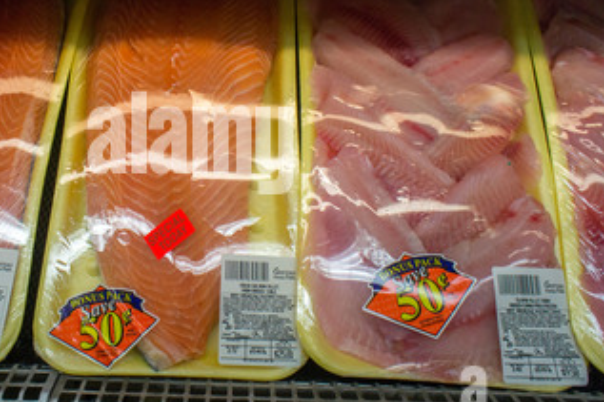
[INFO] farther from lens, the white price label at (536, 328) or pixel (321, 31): pixel (321, 31)
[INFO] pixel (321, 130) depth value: 74.7 centimeters
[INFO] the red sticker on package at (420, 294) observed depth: 67.2 centimeters
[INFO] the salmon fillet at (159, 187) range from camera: 73.6 centimeters
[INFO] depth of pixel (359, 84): 76.9 centimeters
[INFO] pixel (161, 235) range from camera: 72.3 centimeters
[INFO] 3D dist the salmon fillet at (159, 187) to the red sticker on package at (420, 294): 22.1 centimeters
